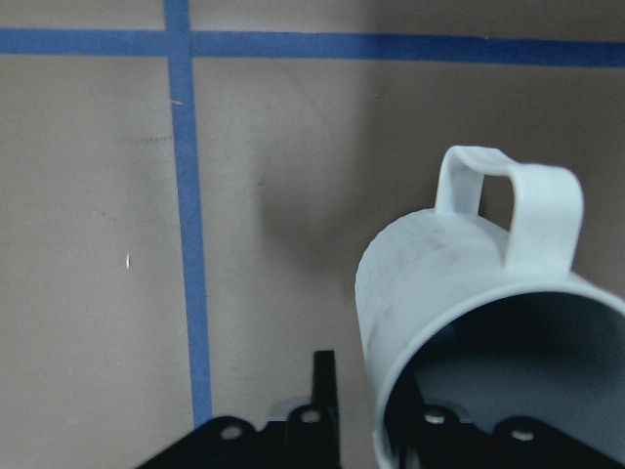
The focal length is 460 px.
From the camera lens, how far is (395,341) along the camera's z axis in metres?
0.133

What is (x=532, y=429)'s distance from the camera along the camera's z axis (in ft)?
0.331

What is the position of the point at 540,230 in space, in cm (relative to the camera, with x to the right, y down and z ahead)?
(5.8, -0.1, 12.1)

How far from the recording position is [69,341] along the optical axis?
22.7 centimetres

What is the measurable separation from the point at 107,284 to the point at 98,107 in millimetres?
82

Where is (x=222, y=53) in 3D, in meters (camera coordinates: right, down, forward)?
(-0.040, -0.073, 0.184)

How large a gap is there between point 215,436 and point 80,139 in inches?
5.82

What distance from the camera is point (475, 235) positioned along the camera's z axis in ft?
0.548

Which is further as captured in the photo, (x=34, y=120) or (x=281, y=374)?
(x=281, y=374)

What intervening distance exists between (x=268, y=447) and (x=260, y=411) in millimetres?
153

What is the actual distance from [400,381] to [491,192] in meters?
0.111

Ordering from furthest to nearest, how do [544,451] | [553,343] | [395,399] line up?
[553,343] > [395,399] > [544,451]

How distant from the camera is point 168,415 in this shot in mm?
243

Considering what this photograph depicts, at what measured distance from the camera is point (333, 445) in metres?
0.100

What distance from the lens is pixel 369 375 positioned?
141mm

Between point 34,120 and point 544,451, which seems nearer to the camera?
point 544,451

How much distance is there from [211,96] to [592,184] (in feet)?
0.563

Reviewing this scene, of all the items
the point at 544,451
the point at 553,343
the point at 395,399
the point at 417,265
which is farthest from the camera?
the point at 553,343

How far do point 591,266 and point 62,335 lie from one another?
260 mm

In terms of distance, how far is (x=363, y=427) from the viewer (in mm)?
248

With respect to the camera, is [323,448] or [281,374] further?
[281,374]

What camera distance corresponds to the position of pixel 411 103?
0.192 metres

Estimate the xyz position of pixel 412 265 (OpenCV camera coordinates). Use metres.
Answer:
(0.033, 0.011, 0.164)
